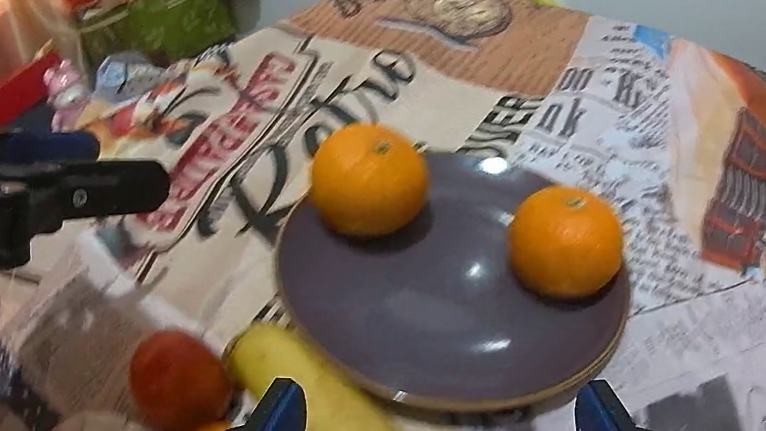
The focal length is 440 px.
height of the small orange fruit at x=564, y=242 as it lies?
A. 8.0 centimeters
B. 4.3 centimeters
B.
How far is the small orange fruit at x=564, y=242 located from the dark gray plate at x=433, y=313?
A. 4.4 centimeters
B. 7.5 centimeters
B.
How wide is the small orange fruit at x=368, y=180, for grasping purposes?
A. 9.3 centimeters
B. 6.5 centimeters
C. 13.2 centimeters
B.
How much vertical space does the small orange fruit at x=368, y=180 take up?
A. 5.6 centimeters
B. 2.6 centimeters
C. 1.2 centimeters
A.
